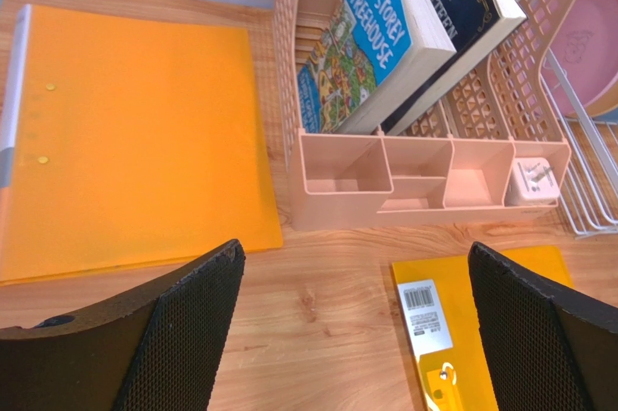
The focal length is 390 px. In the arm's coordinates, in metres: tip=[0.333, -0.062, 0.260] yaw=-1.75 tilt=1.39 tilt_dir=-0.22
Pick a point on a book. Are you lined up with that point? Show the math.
Book: at (384, 46)
Spot straight below the gripper: (286, 346)
Error right in the image ≈ 0.042 m
Error up in the image ≈ 0.219 m
Image right, in the arm's axes = (cos(yaw), sin(yaw)) = (cos(-1.75), sin(-1.75)) = (-0.178, -0.984)
Image up, in the arm's axes = (-sin(yaw), cos(yaw)) = (0.984, -0.178)
Move = error right × image right + error up × image up = 0.042 × (-0.178, -0.984) + 0.219 × (0.984, -0.178) = (0.208, -0.080) m
New position = tip + move = (0.333, -0.062) + (0.208, -0.080) = (0.541, -0.142) m
Distance to move = √(0.208² + (-0.080)²) = 0.223 m
Lined up (within 0.02 m)? 0.223 ≥ 0.02, so no
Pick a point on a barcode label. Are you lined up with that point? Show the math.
Barcode label: at (419, 298)
Spot straight below the gripper: (286, 346)
Error right in the image ≈ 0.128 m
Error up in the image ≈ 0.051 m
Image right, in the arm's axes = (cos(yaw), sin(yaw)) = (cos(-1.75), sin(-1.75)) = (-0.178, -0.984)
Image up, in the arm's axes = (-sin(yaw), cos(yaw)) = (0.984, -0.178)
Move = error right × image right + error up × image up = 0.128 × (-0.178, -0.984) + 0.051 × (0.984, -0.178) = (0.027, -0.135) m
New position = tip + move = (0.333, -0.062) + (0.027, -0.135) = (0.360, -0.197) m
Distance to move = √(0.027² + (-0.135)²) = 0.138 m
Lined up (within 0.02 m)? 0.138 ≥ 0.02, so no
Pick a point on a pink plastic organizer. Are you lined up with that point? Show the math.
Pink plastic organizer: at (435, 161)
Spot straight below the gripper: (286, 346)
Error right in the image ≈ 0.139 m
Error up in the image ≈ 0.195 m
Image right, in the arm's axes = (cos(yaw), sin(yaw)) = (cos(-1.75), sin(-1.75)) = (-0.178, -0.984)
Image up, in the arm's axes = (-sin(yaw), cos(yaw)) = (0.984, -0.178)
Move = error right × image right + error up × image up = 0.139 × (-0.178, -0.984) + 0.195 × (0.984, -0.178) = (0.167, -0.171) m
New position = tip + move = (0.333, -0.062) + (0.167, -0.171) = (0.500, -0.233) m
Distance to move = √(0.167² + (-0.171)²) = 0.239 m
Lined up (within 0.02 m)? 0.239 ≥ 0.02, so no
